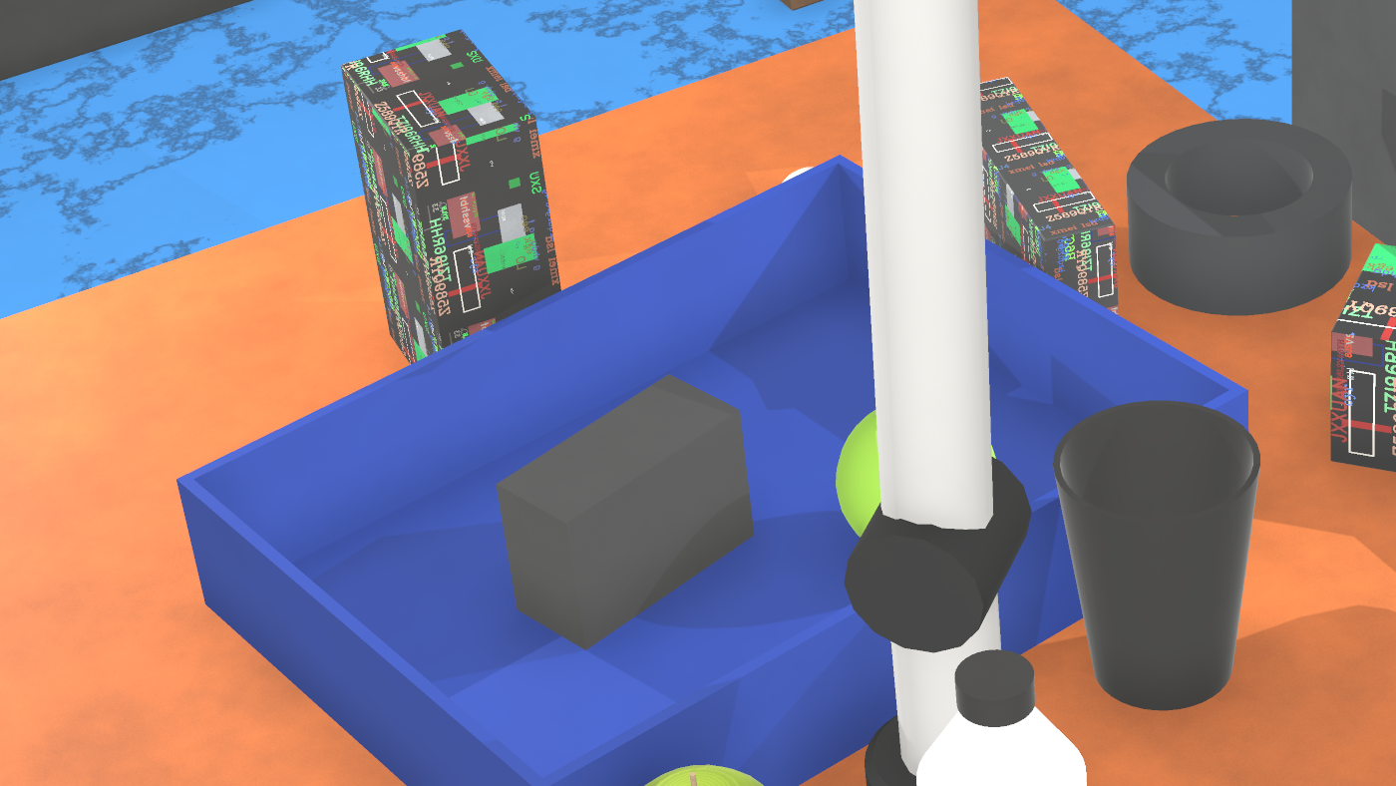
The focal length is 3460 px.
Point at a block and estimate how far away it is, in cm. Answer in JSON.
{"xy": [626, 510], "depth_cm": 158.6}
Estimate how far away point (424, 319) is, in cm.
174.8
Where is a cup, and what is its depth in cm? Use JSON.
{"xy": [1159, 568], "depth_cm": 147.2}
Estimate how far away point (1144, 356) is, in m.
1.64
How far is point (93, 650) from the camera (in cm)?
164.4
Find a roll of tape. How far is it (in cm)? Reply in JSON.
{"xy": [1239, 250], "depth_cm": 175.3}
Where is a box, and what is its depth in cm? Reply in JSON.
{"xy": [450, 191], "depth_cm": 168.5}
